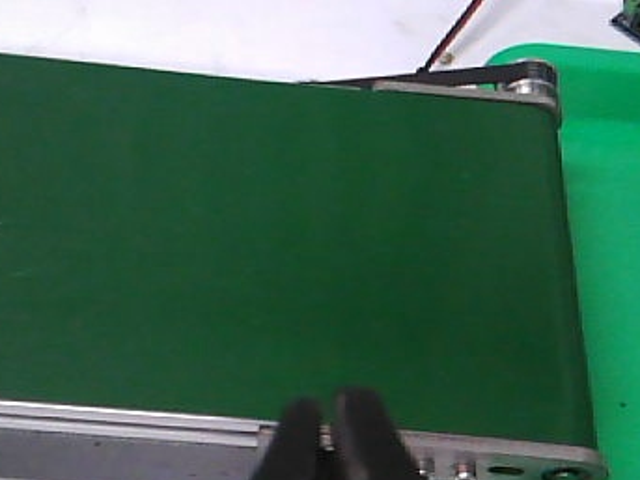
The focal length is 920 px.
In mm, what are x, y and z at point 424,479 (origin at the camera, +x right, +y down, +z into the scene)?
(10, 23, 91)

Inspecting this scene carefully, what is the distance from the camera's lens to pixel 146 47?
0.468 m

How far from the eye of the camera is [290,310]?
1.031ft

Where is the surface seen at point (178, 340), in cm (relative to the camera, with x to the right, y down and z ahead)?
(-4.7, 3.3, 30.4)

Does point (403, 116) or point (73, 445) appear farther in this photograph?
point (403, 116)

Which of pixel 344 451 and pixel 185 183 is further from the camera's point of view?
pixel 185 183

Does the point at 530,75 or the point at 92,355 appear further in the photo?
the point at 530,75

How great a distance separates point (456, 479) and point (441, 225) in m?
0.092

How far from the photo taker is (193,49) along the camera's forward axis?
47.0cm

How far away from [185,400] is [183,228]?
66mm

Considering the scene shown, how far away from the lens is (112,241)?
0.323 meters

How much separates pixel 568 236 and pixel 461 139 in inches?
2.21

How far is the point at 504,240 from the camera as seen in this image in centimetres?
33.7

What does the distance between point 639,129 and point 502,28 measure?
3.65 inches

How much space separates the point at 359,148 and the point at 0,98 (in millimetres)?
139

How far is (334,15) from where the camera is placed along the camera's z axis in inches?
19.43

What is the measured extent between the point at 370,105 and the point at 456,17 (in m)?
0.159

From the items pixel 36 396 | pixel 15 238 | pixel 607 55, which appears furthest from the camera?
pixel 607 55

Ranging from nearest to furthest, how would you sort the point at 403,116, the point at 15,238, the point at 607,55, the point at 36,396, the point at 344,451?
the point at 344,451 → the point at 36,396 → the point at 15,238 → the point at 403,116 → the point at 607,55

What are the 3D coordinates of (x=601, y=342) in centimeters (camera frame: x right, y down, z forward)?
(11.9, 4.3, 39.1)

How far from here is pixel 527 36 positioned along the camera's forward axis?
49.6cm

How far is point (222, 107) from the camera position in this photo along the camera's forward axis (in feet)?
1.187

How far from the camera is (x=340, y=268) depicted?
0.325m
